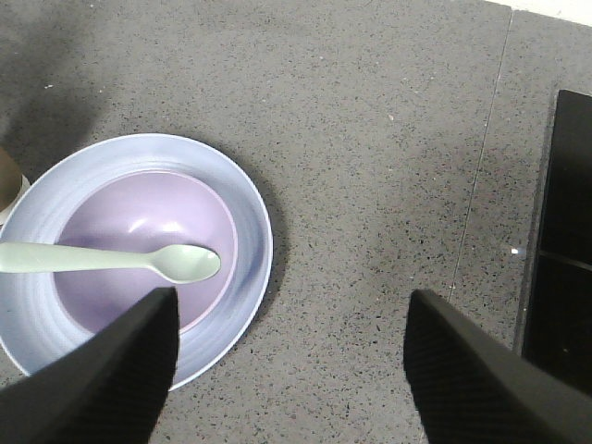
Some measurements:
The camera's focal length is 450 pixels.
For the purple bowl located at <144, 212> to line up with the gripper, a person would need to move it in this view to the right.
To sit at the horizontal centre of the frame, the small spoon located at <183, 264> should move right.
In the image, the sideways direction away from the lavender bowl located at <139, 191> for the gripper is right.
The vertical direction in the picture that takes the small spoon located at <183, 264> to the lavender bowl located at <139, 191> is up.
